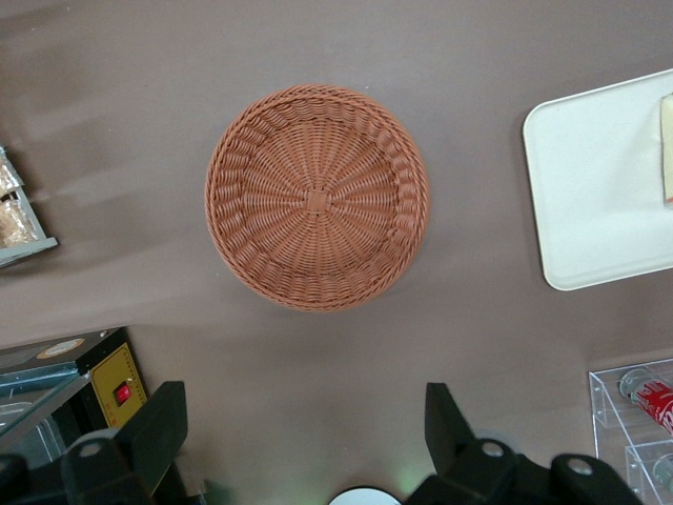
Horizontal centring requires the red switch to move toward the right.
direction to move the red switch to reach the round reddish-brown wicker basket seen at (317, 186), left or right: right
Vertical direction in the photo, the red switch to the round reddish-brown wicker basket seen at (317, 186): up.
